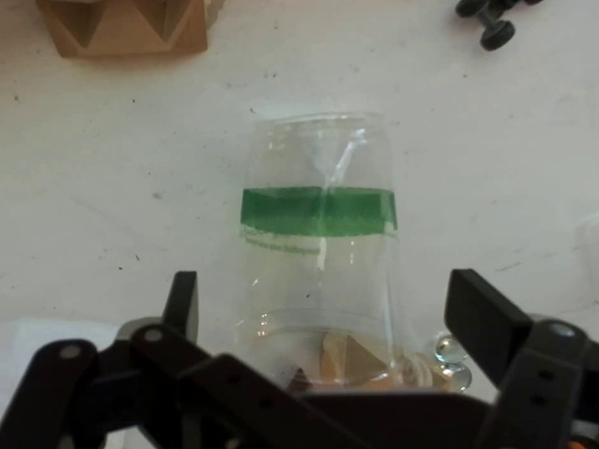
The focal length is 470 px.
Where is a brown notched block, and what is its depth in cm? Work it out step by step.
Location: (120, 25)
Edge pixels: (48, 29), (205, 21)
Apparent size = √((205 - 48)² + (29 - 21)²) = 157 px
Actual size ≈ 6.4 cm
Distance = focal length · actual size / apparent size = 470 · 6.4 / 157 = 19.2 cm
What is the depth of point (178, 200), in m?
0.231
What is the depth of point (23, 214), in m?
0.231
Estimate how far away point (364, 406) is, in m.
0.092
